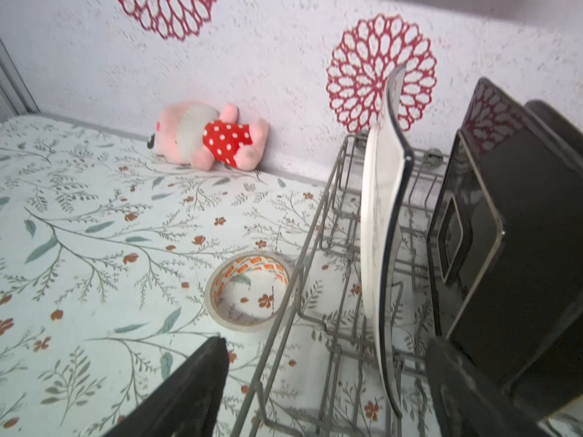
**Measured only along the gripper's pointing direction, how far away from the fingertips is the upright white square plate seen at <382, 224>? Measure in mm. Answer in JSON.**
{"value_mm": 27}

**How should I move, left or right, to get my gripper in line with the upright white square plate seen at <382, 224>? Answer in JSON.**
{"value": "right"}

